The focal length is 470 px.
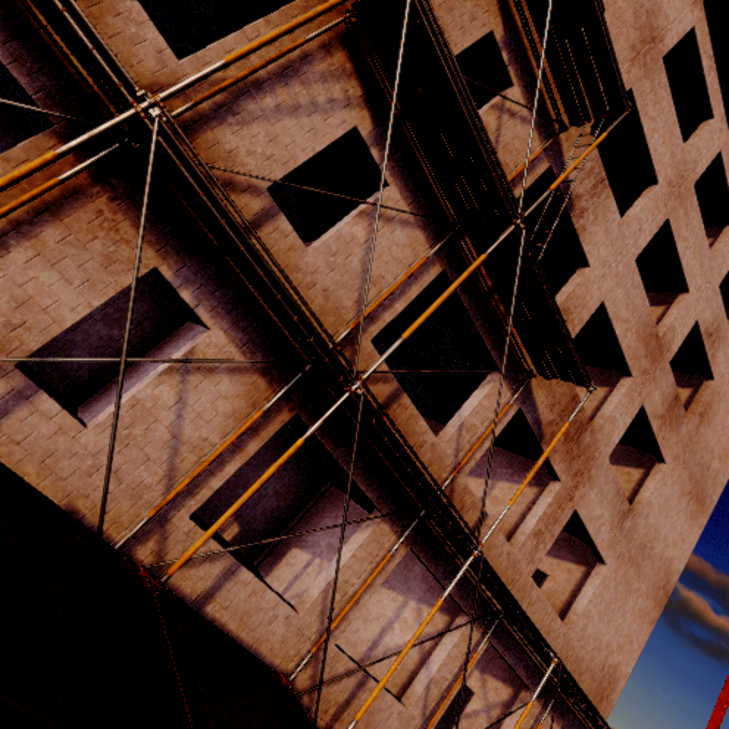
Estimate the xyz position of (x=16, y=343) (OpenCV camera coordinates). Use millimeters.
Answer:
(-4184, -290, 5873)

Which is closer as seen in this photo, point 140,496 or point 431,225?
point 140,496

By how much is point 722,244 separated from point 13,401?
1977 centimetres

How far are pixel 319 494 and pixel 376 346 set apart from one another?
19.6ft

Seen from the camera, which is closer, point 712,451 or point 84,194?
point 84,194

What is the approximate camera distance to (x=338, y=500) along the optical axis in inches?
681

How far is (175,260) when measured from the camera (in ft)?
21.7

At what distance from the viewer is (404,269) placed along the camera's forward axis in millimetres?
8661

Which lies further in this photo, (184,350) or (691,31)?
(691,31)

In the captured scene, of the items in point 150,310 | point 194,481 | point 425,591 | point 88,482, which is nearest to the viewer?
point 88,482

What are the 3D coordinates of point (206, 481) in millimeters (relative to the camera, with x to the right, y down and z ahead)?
(-2368, 1722, 7402)

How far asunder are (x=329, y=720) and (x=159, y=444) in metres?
6.45

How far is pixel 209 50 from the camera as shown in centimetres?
633

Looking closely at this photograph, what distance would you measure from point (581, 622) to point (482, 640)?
4.20 meters

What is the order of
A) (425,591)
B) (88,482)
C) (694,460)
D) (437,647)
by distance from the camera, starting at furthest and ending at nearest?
(694,460)
(425,591)
(437,647)
(88,482)

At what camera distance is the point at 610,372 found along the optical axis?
14.7 metres

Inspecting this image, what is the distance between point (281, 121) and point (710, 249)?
16.0 m

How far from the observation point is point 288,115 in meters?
7.05

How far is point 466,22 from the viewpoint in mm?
8476

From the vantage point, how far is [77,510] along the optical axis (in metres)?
6.56

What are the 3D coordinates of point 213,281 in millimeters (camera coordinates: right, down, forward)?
(-2199, -1249, 6926)

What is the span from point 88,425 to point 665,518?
17.2 metres

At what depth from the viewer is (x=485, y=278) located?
386 inches
